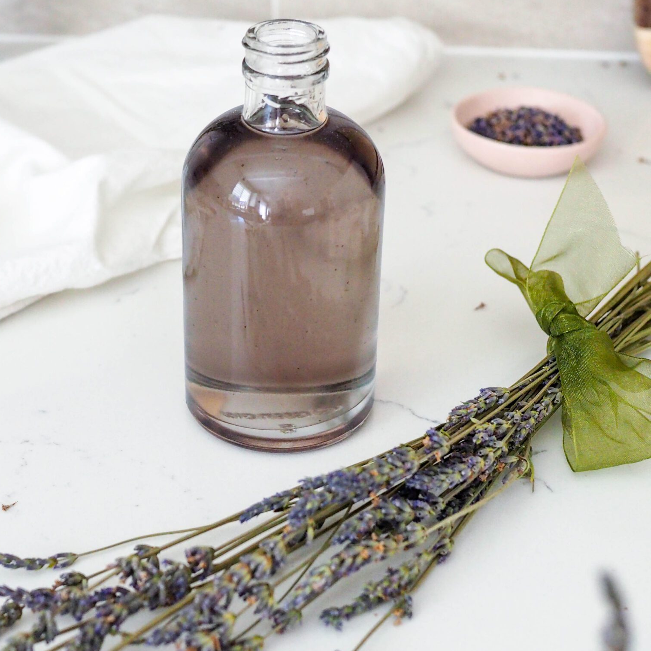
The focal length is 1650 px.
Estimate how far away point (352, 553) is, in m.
0.512
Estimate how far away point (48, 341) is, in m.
0.648
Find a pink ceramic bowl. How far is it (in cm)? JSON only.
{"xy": [528, 152], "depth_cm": 75.4}
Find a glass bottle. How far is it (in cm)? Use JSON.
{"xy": [281, 254], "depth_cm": 55.3}
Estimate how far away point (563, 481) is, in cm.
57.9
